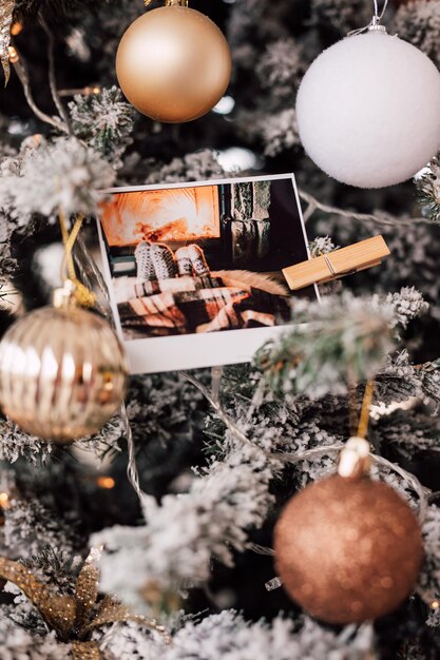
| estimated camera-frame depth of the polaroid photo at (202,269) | 47 cm. |
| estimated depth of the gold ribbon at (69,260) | 42 cm. |
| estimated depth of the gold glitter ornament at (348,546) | 38 cm. |
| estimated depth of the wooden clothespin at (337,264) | 48 cm. |
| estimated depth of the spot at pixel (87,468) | 61 cm. |
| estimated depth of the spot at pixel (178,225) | 48 cm. |
